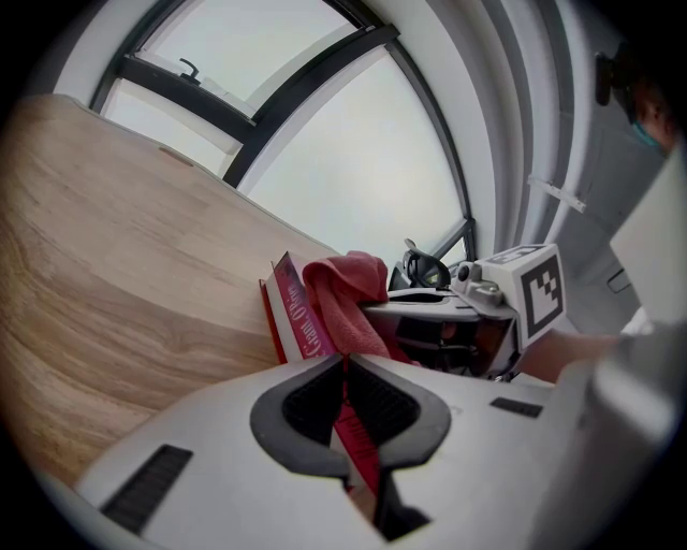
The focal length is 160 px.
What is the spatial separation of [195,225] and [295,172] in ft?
2.366

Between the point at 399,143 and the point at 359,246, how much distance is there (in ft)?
2.410

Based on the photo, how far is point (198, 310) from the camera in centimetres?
11.7

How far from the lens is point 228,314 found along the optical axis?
0.455ft

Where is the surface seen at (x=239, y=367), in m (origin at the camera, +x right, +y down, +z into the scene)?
(-0.085, 0.077, 0.110)

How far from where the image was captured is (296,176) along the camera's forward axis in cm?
75.8

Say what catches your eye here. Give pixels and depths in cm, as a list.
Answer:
- book (292,317): 14.4 cm
- cloth (346,293): 13.9 cm

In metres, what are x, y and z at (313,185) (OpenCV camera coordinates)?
(-0.159, -0.487, 0.815)

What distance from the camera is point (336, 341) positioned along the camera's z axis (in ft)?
0.366

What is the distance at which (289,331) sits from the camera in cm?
14.4

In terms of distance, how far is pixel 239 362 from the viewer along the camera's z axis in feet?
0.371

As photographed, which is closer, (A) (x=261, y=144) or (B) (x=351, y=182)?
(A) (x=261, y=144)

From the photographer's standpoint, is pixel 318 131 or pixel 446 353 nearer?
pixel 446 353

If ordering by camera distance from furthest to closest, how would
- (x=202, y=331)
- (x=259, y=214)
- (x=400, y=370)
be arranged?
1. (x=259, y=214)
2. (x=202, y=331)
3. (x=400, y=370)

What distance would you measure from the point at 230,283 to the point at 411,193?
1.217m

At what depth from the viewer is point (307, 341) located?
12.5cm

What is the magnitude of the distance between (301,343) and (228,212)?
11.94 inches

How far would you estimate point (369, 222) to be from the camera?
1.077 metres
